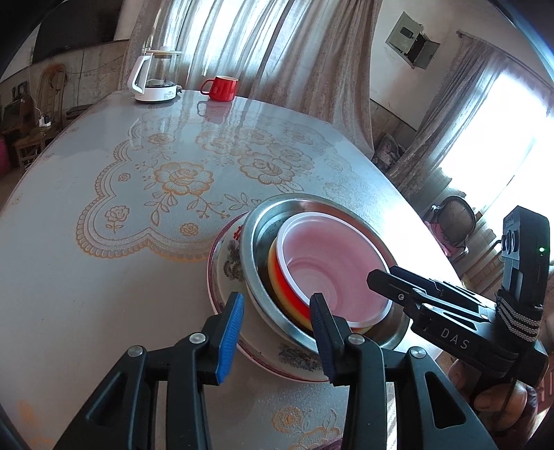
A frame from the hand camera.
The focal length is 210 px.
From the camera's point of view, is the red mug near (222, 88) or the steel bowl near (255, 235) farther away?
I think the red mug.

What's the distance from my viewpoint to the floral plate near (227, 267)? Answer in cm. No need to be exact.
Depth: 17 centimeters.

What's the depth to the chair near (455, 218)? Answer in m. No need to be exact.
Its depth is about 1.56 meters.

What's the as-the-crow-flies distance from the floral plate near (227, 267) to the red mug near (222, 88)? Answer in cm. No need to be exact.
~66 centimeters

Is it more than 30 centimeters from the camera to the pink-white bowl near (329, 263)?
No

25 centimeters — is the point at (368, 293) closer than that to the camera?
Yes

